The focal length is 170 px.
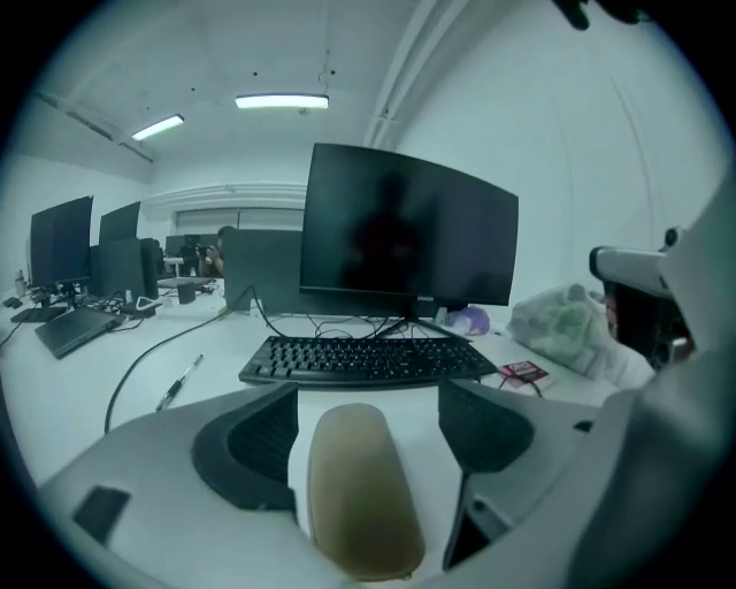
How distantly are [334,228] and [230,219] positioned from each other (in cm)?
386.8

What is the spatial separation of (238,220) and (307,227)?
3.71 meters

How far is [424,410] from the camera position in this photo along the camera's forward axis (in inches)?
8.25

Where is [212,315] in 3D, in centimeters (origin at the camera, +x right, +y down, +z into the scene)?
(-44.1, 6.1, 38.8)

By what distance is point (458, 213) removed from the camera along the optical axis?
39.5 centimetres

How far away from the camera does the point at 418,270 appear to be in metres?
0.41

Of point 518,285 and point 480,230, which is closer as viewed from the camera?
point 480,230

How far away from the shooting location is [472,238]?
1.357 feet

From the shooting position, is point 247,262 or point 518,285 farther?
point 518,285

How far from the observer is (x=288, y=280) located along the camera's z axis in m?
0.45

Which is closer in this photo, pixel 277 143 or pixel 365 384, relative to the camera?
pixel 365 384

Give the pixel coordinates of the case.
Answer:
[357, 488]

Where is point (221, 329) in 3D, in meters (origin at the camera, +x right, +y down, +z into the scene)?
(-0.370, 0.089, 0.353)

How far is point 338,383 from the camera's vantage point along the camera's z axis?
23.3 cm

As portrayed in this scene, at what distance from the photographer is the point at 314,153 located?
32.3 cm

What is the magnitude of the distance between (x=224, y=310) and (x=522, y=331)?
87.9 cm

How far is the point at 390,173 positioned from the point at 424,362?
1.355ft

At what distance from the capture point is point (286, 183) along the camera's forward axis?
229.7 cm
